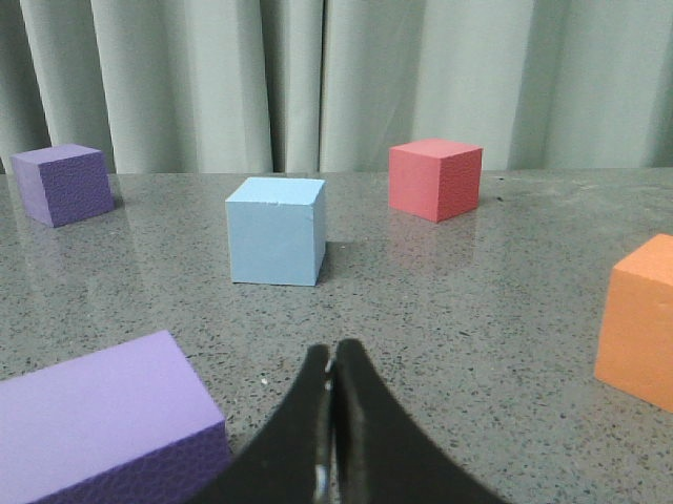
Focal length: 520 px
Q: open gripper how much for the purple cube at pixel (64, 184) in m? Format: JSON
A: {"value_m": 0.079}
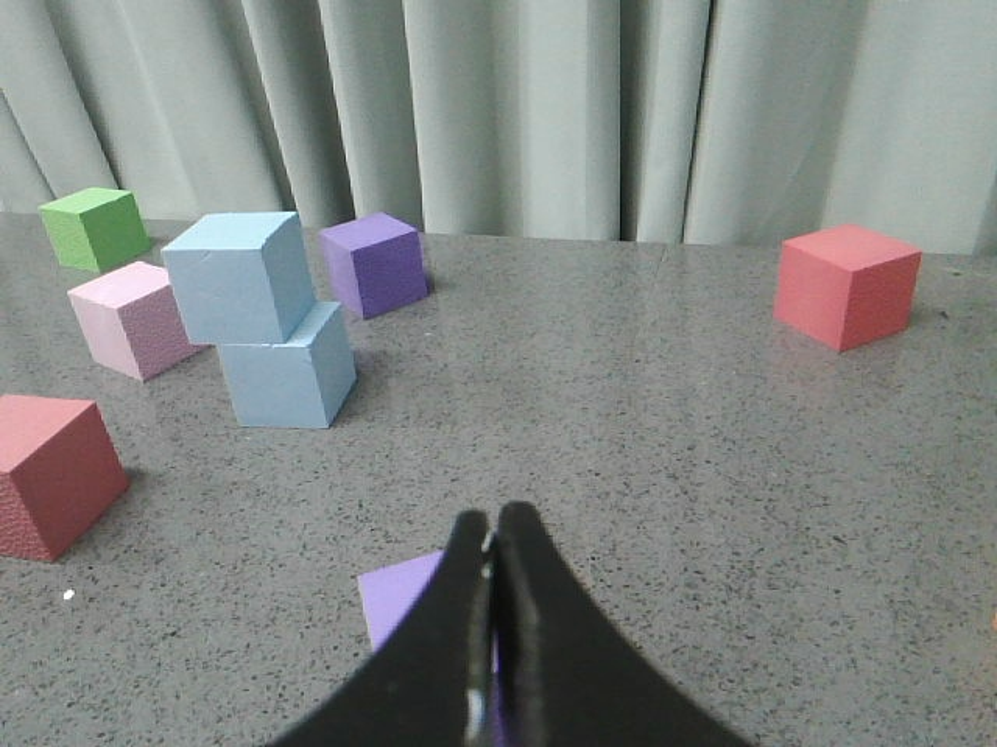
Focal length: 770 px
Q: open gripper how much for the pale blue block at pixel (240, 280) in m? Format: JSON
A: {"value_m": 0.077}
